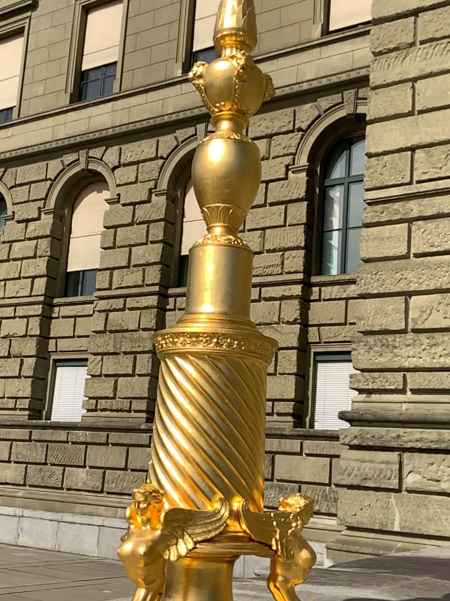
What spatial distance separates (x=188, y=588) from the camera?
2315 millimetres

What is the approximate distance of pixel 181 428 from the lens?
2.40 m

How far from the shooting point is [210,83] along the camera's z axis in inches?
110

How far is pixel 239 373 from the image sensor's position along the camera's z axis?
2.50m

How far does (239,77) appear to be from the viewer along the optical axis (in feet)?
9.10

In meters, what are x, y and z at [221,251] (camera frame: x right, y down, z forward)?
(-0.01, -0.17, 2.62)

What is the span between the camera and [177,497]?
91.9 inches

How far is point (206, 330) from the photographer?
2.50 metres

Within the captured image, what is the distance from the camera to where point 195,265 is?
264cm

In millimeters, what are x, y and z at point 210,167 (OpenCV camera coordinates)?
(-51, -462, 2697)

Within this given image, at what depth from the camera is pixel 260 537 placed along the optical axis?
242 centimetres

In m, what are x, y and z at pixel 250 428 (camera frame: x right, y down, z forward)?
(0.08, 0.41, 2.46)
